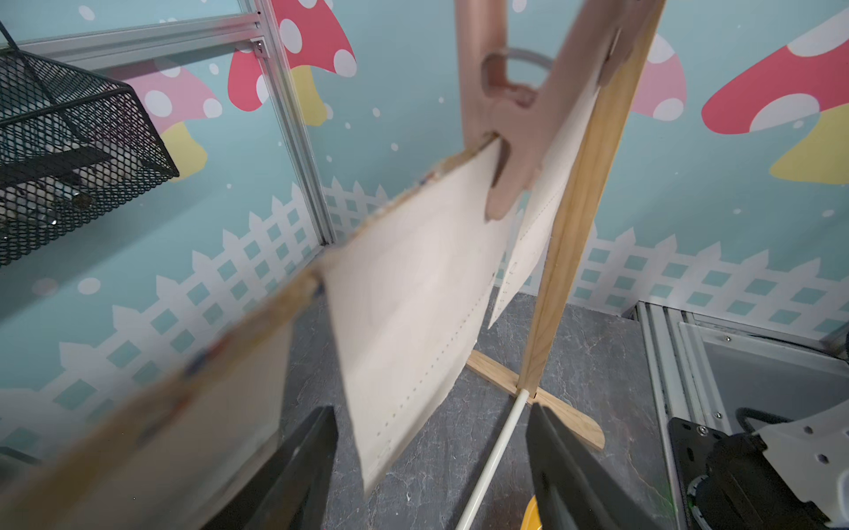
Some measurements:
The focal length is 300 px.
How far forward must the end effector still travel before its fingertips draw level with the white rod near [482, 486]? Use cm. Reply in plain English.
Approximately 14.1 cm.

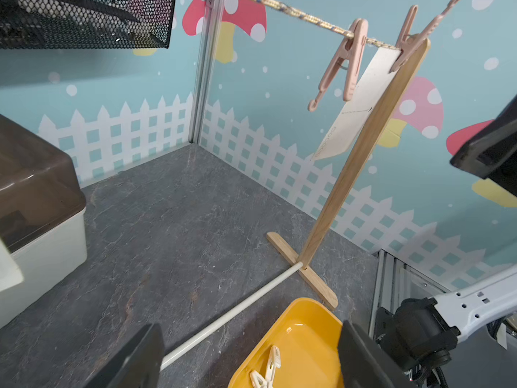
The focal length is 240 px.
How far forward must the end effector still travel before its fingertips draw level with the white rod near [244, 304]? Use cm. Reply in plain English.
Approximately 26.6 cm.

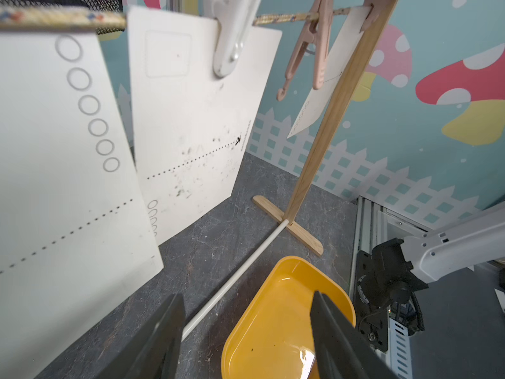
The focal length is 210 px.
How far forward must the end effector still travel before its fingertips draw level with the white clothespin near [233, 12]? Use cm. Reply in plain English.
Approximately 6.9 cm.

